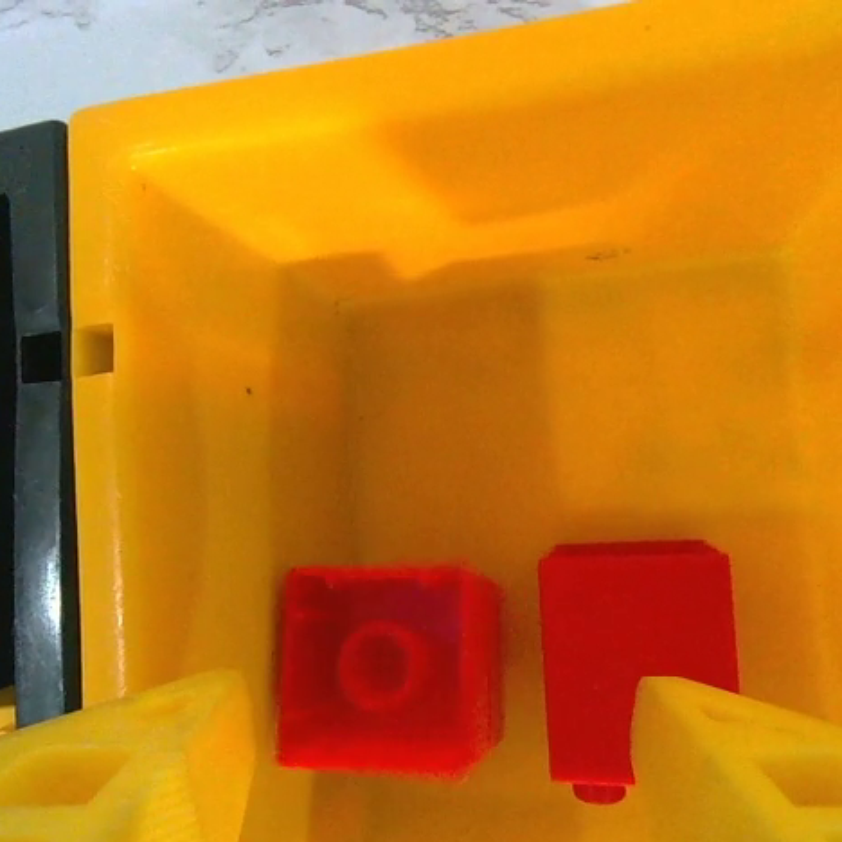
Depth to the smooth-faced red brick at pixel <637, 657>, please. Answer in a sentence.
The distance between the camera and the smooth-faced red brick at pixel <637, 657> comes out to 4.6 inches.
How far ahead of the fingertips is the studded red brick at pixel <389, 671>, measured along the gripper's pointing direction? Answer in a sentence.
Depth-wise, along the approach, the studded red brick at pixel <389, 671> lies in front of the fingers by 0.8 inches.
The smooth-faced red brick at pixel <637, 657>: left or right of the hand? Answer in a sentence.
With the gripper as reference, the smooth-faced red brick at pixel <637, 657> sits to the right.
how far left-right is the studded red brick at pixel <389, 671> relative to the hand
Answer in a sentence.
Compared with the fingertips, the studded red brick at pixel <389, 671> sits off to the side by 0.4 inches left.
